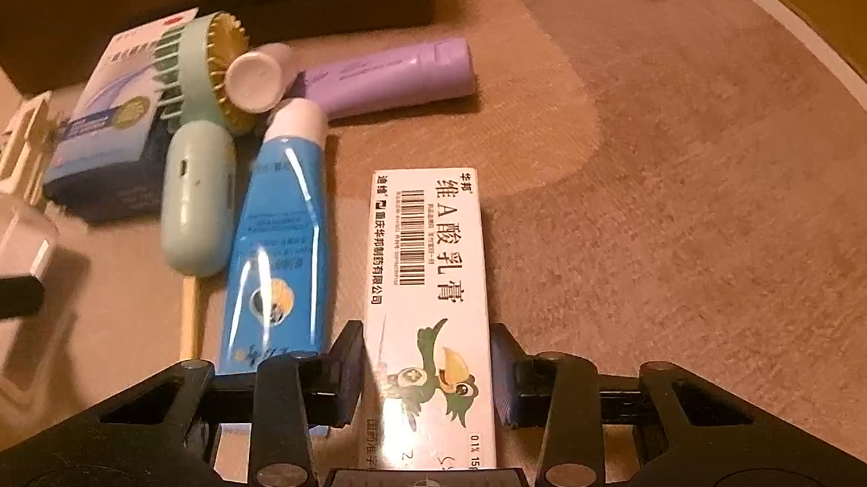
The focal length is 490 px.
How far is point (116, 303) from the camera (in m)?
0.19
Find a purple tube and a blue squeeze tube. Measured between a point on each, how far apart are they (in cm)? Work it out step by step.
Purple tube: pixel (418, 74), depth ≈ 22.1 cm
Blue squeeze tube: pixel (279, 264), depth ≈ 18.6 cm
Offset in the image plane ≈ 10.0 cm
Depth offset = 22.1 - 18.6 = 3.5 cm
Straight-line distance = √(offset in the image plane² + depth offset²) = √(10.0² + 3.5²) = 10.6 cm
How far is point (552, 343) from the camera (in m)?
0.17
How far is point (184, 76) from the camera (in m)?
0.19
